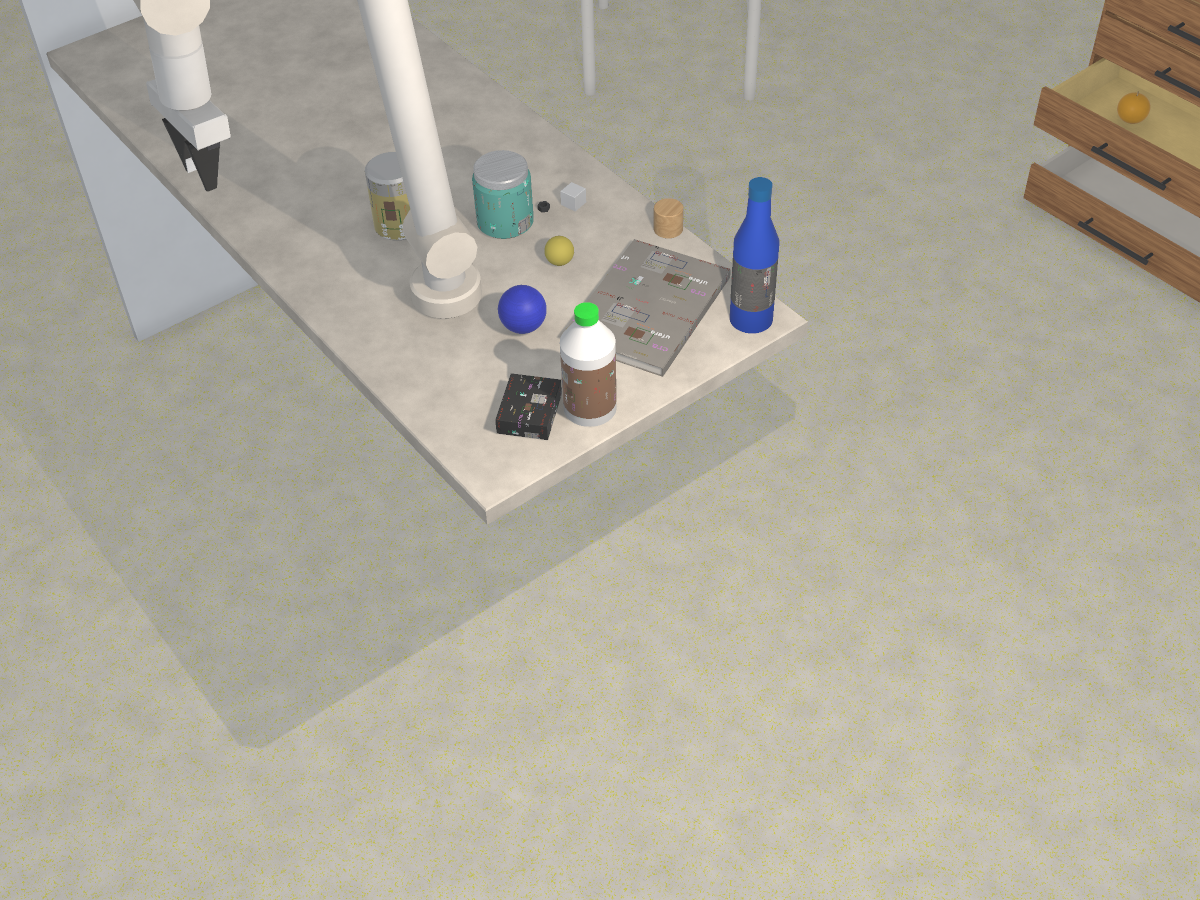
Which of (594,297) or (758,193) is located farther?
(594,297)

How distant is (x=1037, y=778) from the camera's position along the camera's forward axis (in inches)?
92.68

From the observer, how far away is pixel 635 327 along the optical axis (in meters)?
2.059

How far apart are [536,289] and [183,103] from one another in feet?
1.804

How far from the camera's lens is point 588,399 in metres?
1.920

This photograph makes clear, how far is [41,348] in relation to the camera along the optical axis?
10.040ft

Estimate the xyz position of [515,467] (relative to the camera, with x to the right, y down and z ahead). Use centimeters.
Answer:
(-10.7, 2.2, 191.3)

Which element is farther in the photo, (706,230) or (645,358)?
(706,230)

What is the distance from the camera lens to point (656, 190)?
3.360 metres

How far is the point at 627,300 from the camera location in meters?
2.096

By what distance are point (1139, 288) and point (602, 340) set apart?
167.1cm

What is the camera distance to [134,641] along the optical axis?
2568mm

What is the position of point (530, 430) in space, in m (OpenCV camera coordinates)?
(-0.089, -0.025, 1.935)

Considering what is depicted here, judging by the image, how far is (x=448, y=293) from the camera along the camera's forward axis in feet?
6.842

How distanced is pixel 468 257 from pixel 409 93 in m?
0.275

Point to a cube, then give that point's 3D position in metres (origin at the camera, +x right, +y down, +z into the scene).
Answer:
[573,196], at (-0.039, -0.375, 2.236)

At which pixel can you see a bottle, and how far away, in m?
(755, 263), 1.976 m

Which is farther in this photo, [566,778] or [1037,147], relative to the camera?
[1037,147]

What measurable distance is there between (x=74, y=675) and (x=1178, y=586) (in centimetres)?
187.7
